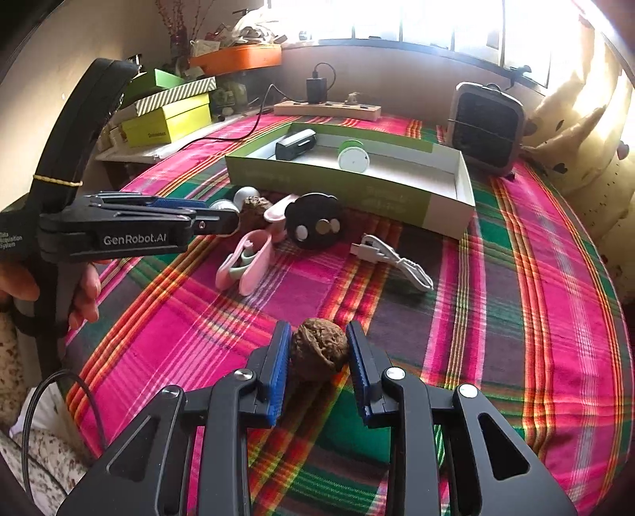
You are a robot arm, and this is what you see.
Question: Distance, the spot at column 376, row 200 to the spot at column 287, row 413? I need it in cm. No need to be exact.
Answer: 17 cm.

Question: Find how much deeper the spot at column 251, row 113 is than the spot at column 483, row 361 in this image. I need it in cm. No need to be exact.
Answer: 47 cm.

Question: Does the spot at column 426, row 98 lie farther from the camera than the spot at column 287, row 413?
Answer: Yes.

Question: The spot at column 124, row 393 is it farther from camera than the spot at column 376, row 200?
Answer: No.

Question: How far off is the spot at column 495, row 242 from whoever took this picture? I need it in cm. No need to be exact.
Answer: 18 cm.

